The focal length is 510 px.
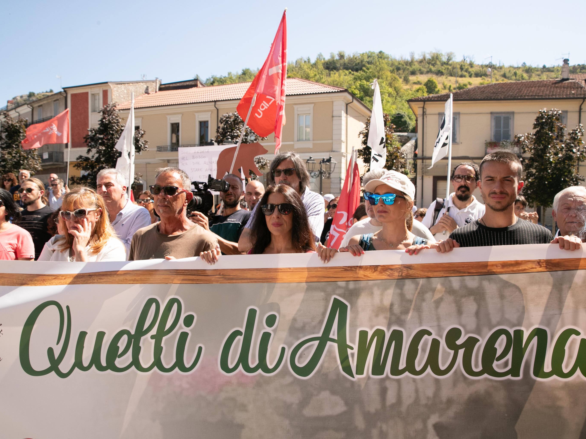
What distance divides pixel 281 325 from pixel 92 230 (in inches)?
59.2

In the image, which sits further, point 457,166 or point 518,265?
point 457,166

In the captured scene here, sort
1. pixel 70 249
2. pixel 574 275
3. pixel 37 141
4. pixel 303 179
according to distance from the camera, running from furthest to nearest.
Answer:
pixel 37 141
pixel 303 179
pixel 70 249
pixel 574 275

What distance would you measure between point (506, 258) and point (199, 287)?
153 cm

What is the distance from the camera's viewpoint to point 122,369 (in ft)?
8.36

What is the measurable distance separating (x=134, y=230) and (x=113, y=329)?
1.69 meters

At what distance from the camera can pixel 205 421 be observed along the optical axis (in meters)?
2.43

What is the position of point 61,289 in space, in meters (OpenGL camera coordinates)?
(-1.23, -0.37, -2.70)

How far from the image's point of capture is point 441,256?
2.44 m

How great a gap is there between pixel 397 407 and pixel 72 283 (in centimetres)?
177

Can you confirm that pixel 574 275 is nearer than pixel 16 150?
Yes

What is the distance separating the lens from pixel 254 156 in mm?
5808

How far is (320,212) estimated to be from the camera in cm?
398

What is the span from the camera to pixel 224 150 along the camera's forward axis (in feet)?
19.7

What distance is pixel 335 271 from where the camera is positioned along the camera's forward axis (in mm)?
2509

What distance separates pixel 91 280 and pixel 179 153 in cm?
519

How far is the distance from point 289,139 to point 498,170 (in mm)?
27705

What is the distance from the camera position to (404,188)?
291 cm

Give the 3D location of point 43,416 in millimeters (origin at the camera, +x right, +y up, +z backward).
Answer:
(-1249, -987, -2552)

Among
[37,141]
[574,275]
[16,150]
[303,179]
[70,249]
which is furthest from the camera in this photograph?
[16,150]

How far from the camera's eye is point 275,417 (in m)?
2.38

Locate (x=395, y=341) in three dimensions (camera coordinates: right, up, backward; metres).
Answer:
(0.49, -0.58, -2.40)

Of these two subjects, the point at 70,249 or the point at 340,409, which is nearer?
the point at 340,409
